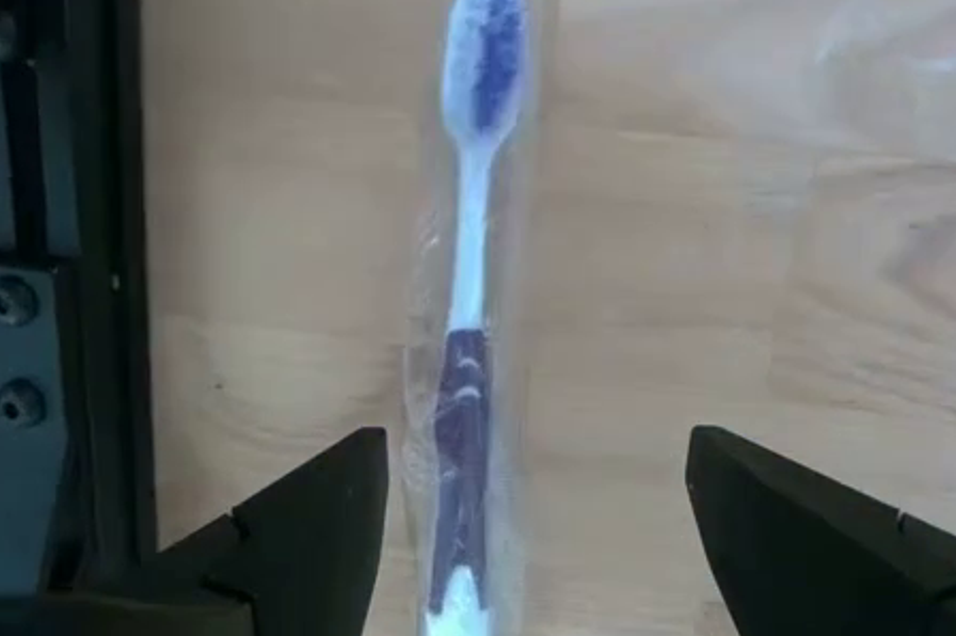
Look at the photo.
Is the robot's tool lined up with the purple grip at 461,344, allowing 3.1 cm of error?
yes
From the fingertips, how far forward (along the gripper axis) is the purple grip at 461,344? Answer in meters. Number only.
0.039
